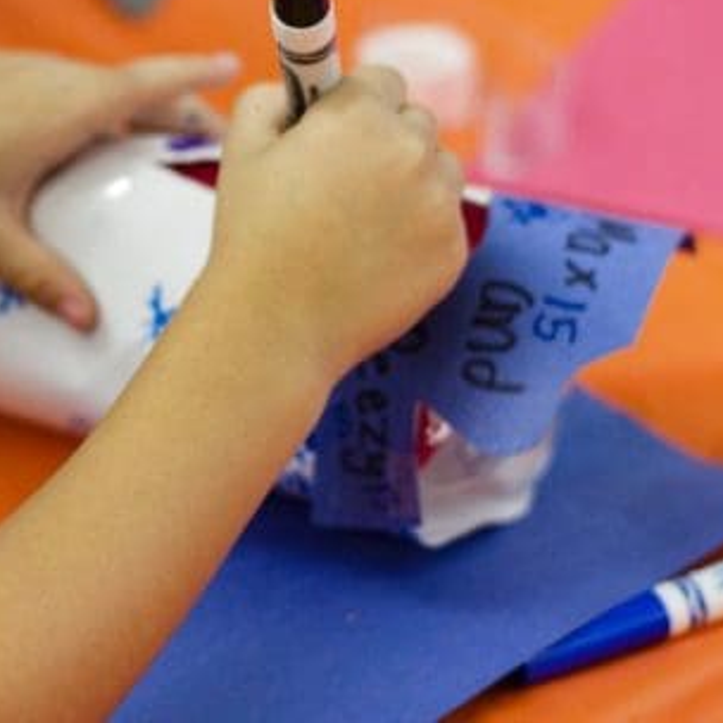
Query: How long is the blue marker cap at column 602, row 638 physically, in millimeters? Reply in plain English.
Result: That's around 45 mm.
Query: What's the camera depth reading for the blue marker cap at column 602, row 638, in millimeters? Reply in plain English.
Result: It's 806 mm away.
